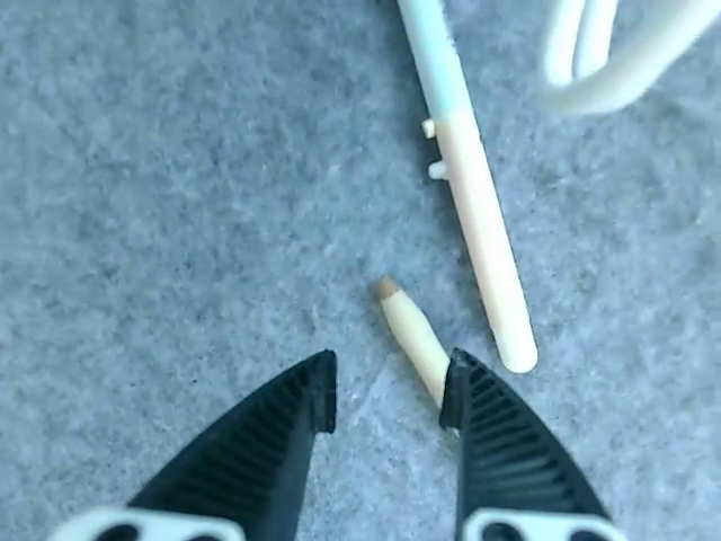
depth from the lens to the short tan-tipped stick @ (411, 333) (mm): 156
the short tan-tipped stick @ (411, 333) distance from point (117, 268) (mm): 90
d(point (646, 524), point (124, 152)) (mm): 208
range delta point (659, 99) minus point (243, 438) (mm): 63
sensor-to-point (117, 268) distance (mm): 152
